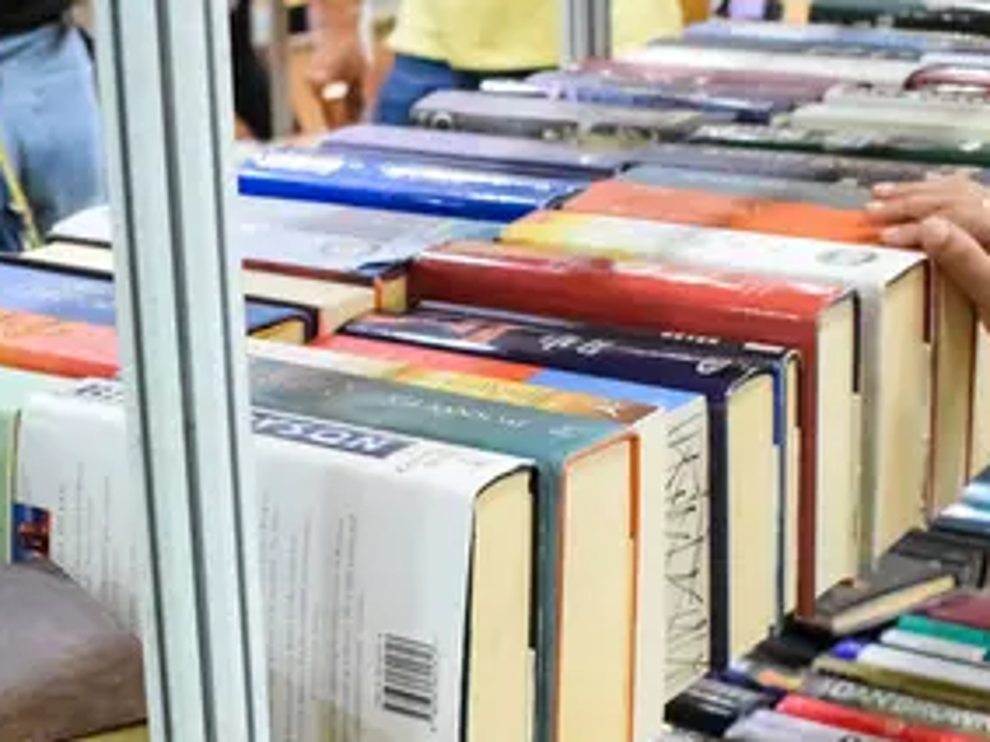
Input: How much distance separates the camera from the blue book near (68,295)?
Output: Somewhere near 1.57 m.
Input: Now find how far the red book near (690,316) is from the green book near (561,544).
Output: Best guess: 0.24 m.
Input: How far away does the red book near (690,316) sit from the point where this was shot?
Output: Looks like 1.54 m.
